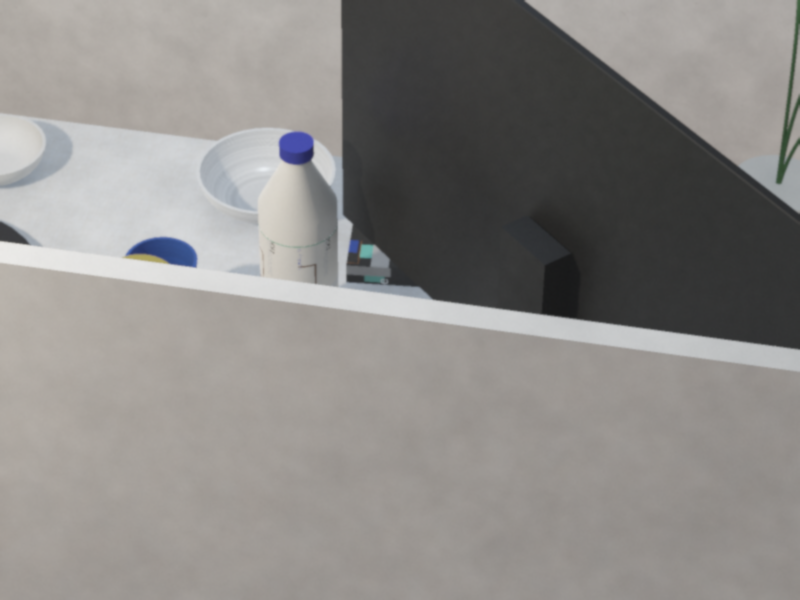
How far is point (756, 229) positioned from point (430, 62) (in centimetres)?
38.3

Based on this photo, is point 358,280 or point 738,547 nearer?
point 738,547

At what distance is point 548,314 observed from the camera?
1817mm

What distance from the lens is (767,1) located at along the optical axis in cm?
254.2

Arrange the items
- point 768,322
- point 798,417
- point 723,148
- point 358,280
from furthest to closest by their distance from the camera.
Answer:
point 723,148
point 358,280
point 768,322
point 798,417

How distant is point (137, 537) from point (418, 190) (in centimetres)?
43.0

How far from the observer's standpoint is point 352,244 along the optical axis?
2.196 metres

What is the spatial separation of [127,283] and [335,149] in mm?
1278

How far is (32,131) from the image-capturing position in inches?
91.30

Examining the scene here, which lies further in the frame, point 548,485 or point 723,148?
point 723,148

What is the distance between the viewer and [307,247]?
2.030 m

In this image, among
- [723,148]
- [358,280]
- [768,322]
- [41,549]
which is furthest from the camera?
[723,148]

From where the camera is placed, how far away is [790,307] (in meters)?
1.579

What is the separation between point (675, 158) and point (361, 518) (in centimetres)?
32.9

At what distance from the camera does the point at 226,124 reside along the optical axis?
2.795 m

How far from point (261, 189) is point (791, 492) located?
34.58 inches

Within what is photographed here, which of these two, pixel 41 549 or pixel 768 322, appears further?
pixel 41 549

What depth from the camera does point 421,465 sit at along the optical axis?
62.29 inches

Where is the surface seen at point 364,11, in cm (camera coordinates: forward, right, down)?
(192.2, -2.9, -23.5)

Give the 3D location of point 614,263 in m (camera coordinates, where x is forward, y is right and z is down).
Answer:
(1.746, 0.159, -0.027)

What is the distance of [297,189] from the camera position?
2006mm

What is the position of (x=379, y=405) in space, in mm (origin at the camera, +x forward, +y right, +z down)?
(1553, -13, 69)

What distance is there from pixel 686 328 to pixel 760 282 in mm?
111
